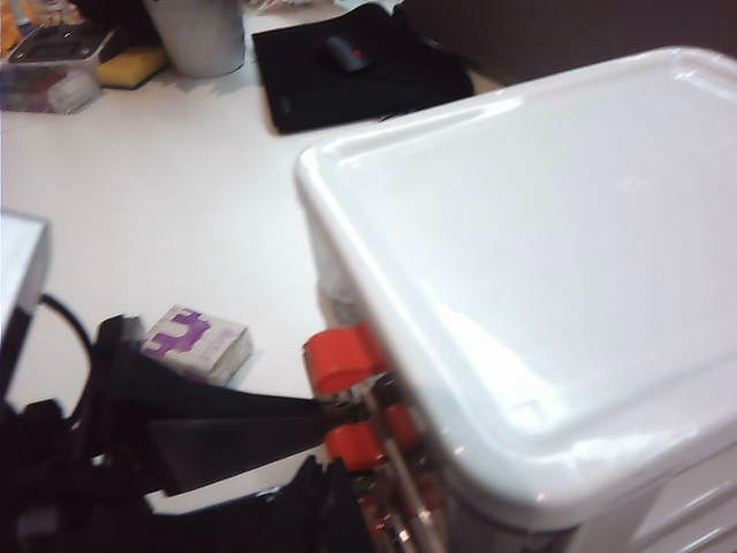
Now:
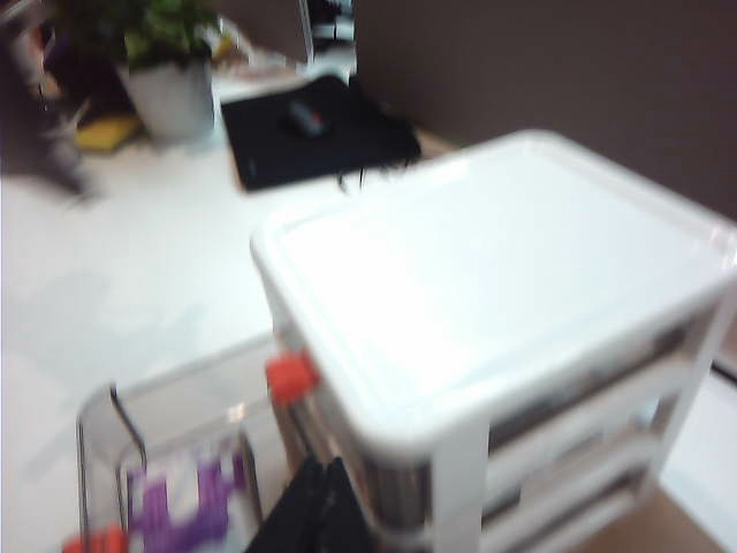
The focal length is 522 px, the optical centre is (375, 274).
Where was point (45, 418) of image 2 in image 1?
[55, 371]
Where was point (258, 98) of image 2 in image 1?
[293, 27]
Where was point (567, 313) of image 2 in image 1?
out of view
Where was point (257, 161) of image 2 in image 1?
[291, 98]
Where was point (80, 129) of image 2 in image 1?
[102, 61]
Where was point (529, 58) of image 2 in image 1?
out of view
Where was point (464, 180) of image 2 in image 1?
[590, 96]
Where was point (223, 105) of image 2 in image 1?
[255, 35]
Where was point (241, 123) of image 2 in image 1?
[273, 55]
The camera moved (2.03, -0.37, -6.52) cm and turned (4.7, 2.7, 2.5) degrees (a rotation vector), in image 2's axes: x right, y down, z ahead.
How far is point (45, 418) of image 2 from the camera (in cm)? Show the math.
Same point in image 1: (55, 371)
Lens distortion: small
With the camera's turn undone = (55, 371) rotated by (-4.7, -2.7, -2.5) degrees = (19, 435)
Disparity in x = 19 − 45 = -26 px
Pixels from centre = 19 − 375 = -356 px
Depth = (focal length × move right − pixels from centre × move ahead) / disparity = (522 × 2.03 − (-356) × (-6.52)) / (-26) = (1059.66 − 2321.12) / (-26) = -1261.46 / (-26) = 48.5 cm
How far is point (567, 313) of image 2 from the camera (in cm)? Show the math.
Same point in image 1: out of view, so can't triangulate
Depth ≈ 18.5 cm
